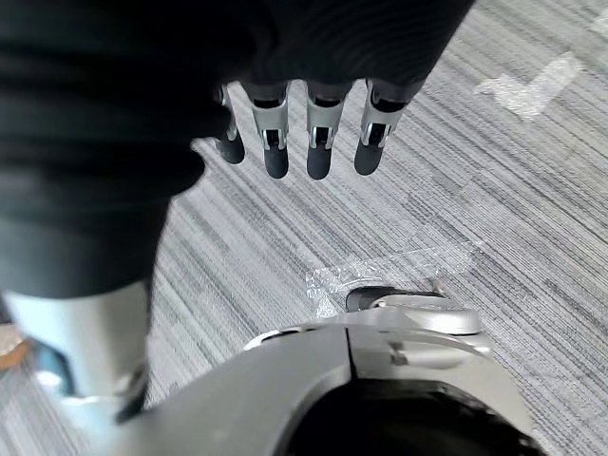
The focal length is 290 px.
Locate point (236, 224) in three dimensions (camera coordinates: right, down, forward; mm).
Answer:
(-141, -34, 672)

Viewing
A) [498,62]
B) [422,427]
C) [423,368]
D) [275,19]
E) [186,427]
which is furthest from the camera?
[498,62]

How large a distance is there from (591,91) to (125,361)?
2.485 feet

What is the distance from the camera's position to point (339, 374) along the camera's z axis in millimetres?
130

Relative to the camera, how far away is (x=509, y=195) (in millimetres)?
518

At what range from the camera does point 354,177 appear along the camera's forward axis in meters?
0.603

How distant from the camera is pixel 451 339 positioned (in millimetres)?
177

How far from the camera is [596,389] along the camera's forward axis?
46.8 centimetres

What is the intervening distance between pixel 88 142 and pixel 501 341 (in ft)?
2.101

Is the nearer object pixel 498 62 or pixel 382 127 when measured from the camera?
pixel 382 127

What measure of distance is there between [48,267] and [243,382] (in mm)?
80

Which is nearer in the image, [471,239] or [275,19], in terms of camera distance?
[275,19]

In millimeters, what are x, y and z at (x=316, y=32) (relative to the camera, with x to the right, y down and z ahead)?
(4, -45, 62)

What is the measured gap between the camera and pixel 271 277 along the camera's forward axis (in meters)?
0.639

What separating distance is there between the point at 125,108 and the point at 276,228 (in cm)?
58.3

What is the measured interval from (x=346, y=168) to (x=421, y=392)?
0.519 metres

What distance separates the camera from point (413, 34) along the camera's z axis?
6.5 cm

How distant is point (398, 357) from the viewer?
155mm

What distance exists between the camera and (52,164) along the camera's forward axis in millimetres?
64

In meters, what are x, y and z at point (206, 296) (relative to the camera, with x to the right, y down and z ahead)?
(-0.211, 0.136, 0.675)

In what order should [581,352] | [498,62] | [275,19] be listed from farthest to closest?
[498,62] > [581,352] > [275,19]

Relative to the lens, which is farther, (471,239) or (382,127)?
(471,239)

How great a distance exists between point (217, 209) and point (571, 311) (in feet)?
2.348
